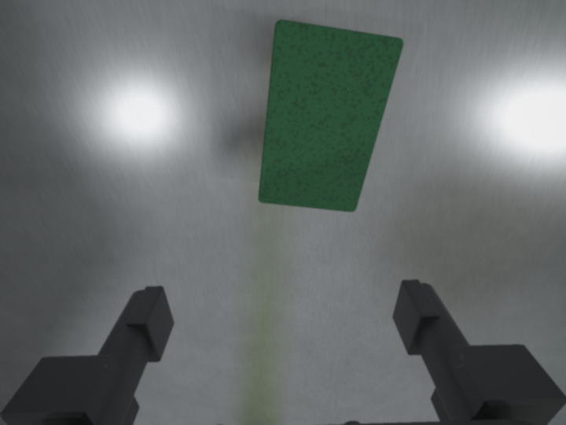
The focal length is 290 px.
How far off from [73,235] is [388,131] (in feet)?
0.897

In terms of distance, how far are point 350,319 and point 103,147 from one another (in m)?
0.279

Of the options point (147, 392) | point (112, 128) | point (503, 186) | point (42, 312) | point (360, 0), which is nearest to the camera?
point (360, 0)

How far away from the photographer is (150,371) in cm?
34.8

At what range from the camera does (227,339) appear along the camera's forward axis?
0.322 metres

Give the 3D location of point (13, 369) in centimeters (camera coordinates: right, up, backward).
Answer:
(-31.6, -18.4, -34.0)

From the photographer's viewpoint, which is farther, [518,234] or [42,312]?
[42,312]

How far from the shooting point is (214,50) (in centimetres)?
18.5

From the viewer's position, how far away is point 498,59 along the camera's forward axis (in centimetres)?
19.0

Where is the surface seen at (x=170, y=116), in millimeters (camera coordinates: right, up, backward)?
(-79, 67, -204)

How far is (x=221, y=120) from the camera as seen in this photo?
0.206 meters

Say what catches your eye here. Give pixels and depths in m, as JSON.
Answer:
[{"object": "sponge", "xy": [324, 113], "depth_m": 0.171}]

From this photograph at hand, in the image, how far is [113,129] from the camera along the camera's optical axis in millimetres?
208

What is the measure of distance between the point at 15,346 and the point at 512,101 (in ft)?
1.715

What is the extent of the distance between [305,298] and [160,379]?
21.8 cm

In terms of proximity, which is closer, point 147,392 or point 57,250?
point 57,250

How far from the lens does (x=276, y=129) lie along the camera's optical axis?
0.174 metres

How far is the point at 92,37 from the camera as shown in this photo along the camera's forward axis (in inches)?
7.08
